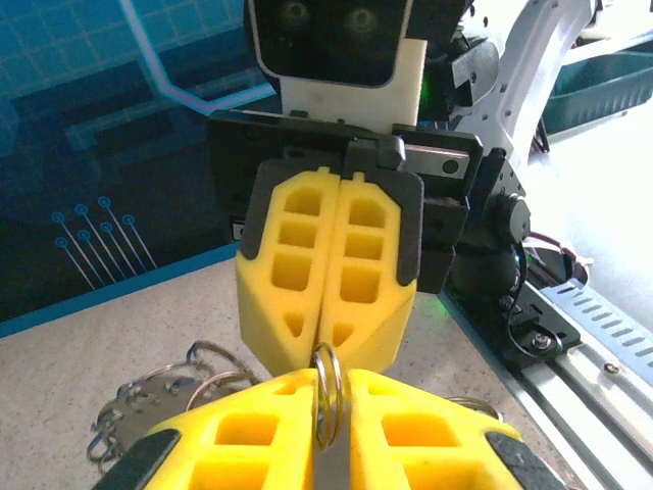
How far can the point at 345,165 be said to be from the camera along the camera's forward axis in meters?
0.126

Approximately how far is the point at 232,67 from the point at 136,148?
18.3 cm

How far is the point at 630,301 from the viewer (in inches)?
14.12

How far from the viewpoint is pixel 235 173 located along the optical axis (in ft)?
0.495

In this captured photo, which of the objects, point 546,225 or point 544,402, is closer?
point 544,402

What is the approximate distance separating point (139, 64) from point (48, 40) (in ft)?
0.347

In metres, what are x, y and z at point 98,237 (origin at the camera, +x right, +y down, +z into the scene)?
(-0.363, -0.011, 0.627)

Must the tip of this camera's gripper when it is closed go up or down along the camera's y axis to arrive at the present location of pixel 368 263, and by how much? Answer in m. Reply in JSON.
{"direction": "up", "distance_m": 0.029}

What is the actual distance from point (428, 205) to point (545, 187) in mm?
484

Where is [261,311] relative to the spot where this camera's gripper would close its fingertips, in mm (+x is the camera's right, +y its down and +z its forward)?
(-18, -17, 9)

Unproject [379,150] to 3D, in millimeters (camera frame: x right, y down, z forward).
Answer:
(17, -31, 131)

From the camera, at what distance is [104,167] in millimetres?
582

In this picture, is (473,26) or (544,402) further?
(544,402)

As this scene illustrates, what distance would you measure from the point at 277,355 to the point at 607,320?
1.178 ft

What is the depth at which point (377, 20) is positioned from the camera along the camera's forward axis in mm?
109

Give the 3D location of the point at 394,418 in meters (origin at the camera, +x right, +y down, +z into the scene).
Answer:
(0.012, 0.031, 0.070)

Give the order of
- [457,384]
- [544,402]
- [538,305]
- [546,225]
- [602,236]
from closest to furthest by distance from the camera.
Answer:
[544,402]
[457,384]
[538,305]
[602,236]
[546,225]

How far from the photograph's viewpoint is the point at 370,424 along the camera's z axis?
6.6cm

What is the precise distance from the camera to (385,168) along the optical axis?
127mm

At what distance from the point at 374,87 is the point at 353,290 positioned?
64 mm

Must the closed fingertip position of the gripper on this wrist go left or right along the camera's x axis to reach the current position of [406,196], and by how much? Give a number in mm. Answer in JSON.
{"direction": "right", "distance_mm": 23}

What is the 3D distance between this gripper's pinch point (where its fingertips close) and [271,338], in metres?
0.020

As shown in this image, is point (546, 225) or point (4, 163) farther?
point (4, 163)

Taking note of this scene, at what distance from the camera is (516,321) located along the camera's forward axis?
0.352 meters

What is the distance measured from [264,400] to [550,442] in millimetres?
286

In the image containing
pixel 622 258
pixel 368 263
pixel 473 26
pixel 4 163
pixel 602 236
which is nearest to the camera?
pixel 368 263

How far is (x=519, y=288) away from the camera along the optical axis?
0.361m
